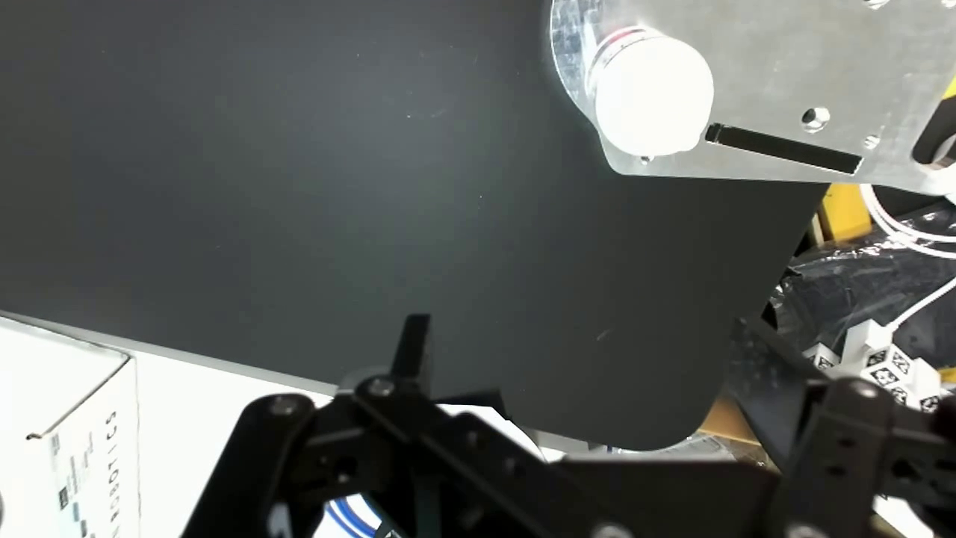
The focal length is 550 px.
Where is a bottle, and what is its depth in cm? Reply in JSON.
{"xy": [657, 93], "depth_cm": 24.7}
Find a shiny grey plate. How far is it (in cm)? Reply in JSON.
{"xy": [777, 66], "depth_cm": 32.1}
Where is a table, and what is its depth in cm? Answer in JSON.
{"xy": [299, 186], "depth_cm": 40.9}
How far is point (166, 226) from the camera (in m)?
0.44
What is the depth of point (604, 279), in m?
0.42
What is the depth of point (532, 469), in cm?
8.5
